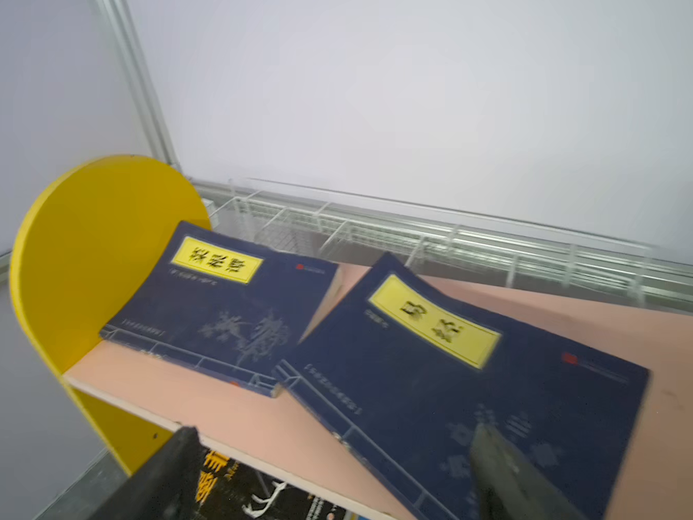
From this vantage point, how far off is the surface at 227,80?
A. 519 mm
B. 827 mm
A. 519 mm
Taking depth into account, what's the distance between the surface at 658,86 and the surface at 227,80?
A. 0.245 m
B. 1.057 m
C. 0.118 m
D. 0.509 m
D. 0.509 m
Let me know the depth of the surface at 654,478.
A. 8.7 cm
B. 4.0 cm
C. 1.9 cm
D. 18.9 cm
D. 18.9 cm
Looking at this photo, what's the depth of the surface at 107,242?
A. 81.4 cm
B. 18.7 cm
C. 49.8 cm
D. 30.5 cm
D. 30.5 cm
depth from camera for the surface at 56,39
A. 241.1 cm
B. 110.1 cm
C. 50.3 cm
C. 50.3 cm
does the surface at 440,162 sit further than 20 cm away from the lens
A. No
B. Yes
B. Yes
